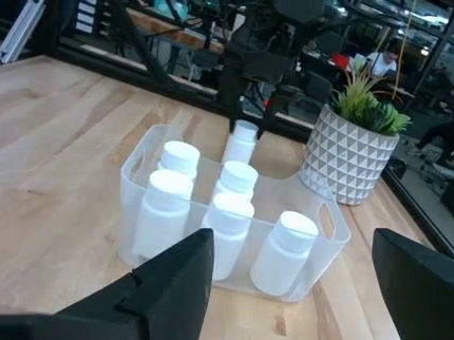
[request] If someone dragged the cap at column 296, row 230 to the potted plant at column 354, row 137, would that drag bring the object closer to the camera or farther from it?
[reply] farther
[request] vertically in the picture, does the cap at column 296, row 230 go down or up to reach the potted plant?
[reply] up
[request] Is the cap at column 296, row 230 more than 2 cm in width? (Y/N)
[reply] Y
